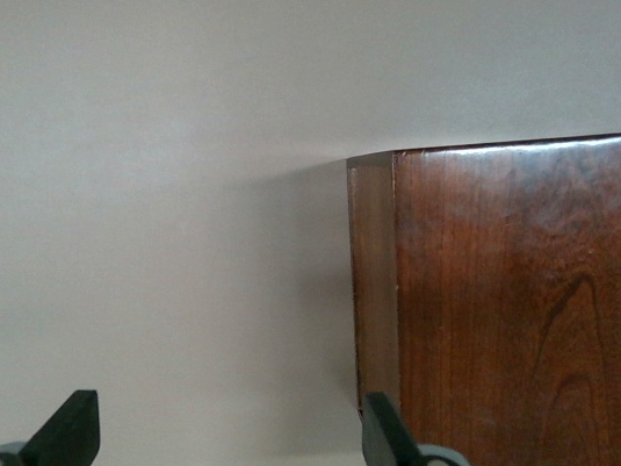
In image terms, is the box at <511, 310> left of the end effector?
no
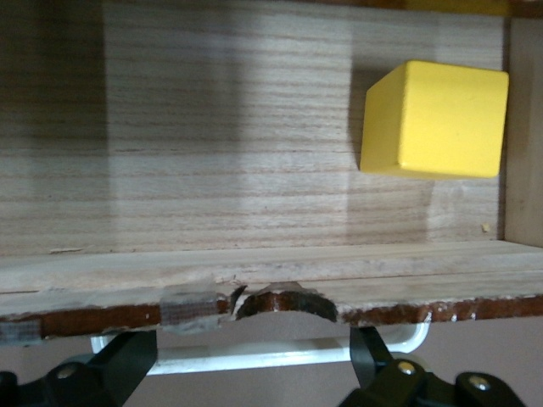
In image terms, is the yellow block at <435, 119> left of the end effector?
no
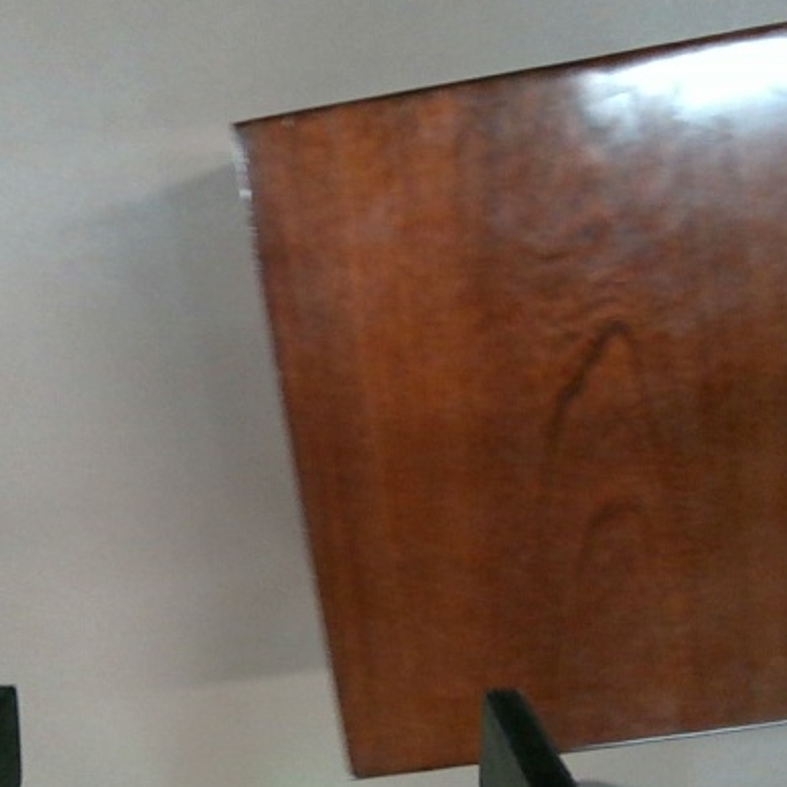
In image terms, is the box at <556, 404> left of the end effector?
no
